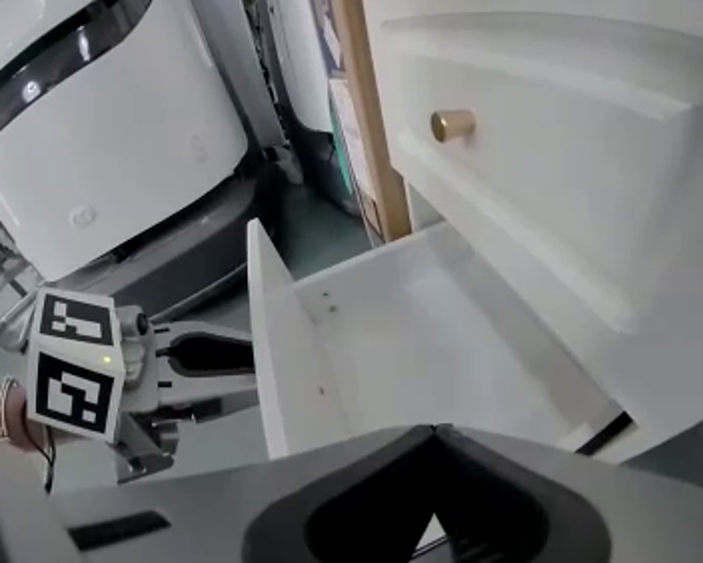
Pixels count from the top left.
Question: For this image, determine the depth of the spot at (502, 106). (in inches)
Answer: 5.3

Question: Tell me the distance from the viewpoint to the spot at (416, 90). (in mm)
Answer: 226

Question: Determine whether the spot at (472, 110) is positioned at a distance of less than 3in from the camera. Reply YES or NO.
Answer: NO

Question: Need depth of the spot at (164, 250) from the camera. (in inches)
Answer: 24.8

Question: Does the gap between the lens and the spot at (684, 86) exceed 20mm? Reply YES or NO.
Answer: YES

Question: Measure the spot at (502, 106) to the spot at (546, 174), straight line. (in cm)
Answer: 4.6

